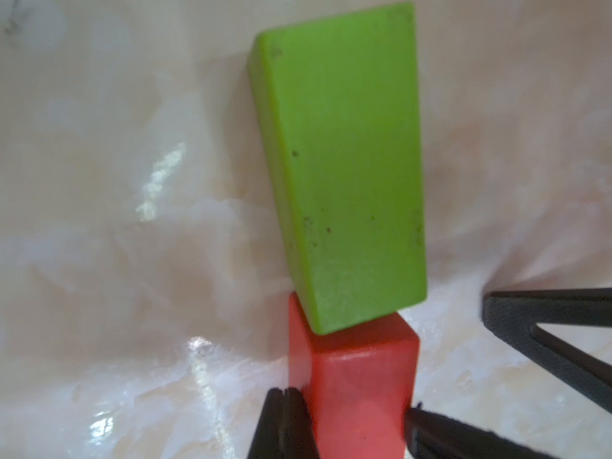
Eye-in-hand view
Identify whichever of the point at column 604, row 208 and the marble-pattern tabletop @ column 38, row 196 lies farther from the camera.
The point at column 604, row 208.
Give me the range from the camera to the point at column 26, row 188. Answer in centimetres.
7.3 centimetres.
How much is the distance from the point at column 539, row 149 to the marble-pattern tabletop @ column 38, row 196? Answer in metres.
0.151 metres.
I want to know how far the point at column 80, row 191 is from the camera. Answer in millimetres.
77 millimetres.
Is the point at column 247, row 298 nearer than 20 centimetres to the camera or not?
Yes.
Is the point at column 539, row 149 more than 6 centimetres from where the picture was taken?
Yes.
